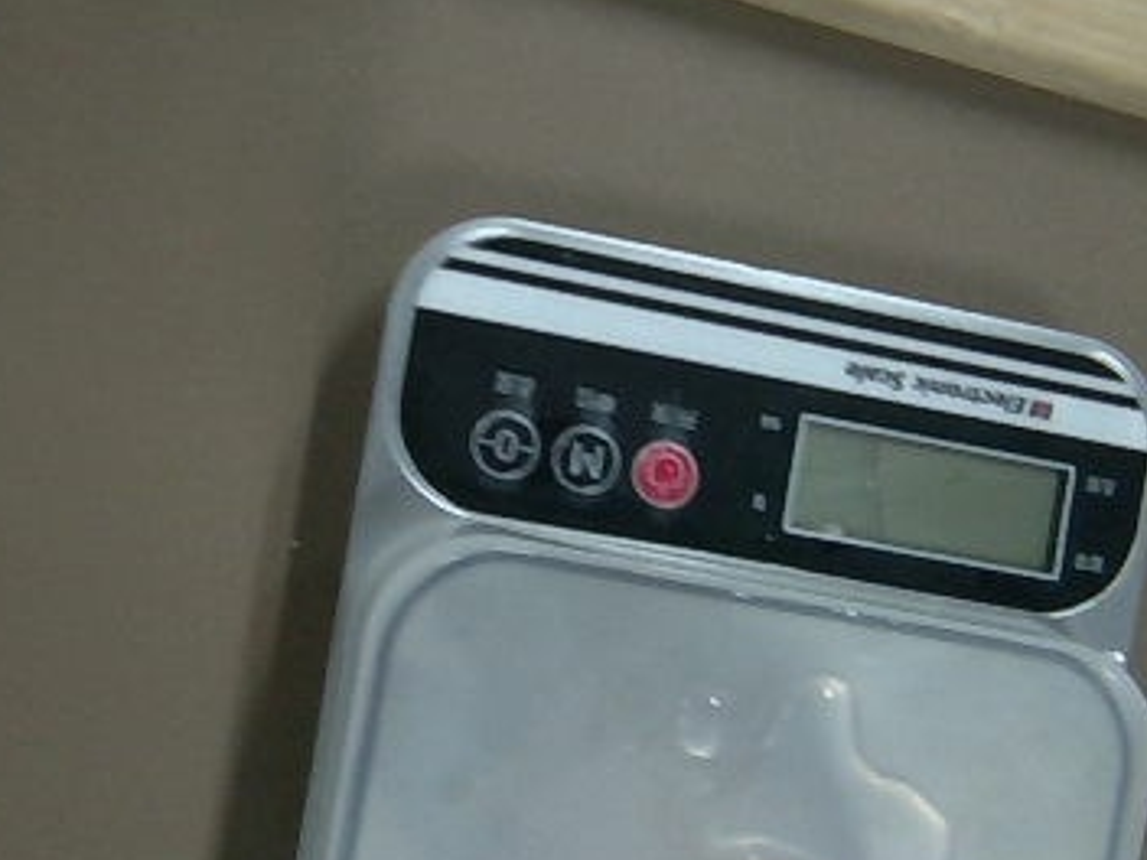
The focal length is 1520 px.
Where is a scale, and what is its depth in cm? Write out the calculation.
Pixel: (747, 565)
Edges: (326, 708), (1140, 839)
Size in the image = sqrt((1140 - 326)**2 + (839 - 708)**2) = 824 px
Actual size ~ 14.6 cm
Distance = focal length * actual size / size in the image = 1520 * 14.6 / 824 = 26.9 cm
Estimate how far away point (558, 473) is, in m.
0.262
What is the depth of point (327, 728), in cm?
25.3
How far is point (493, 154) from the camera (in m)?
0.280
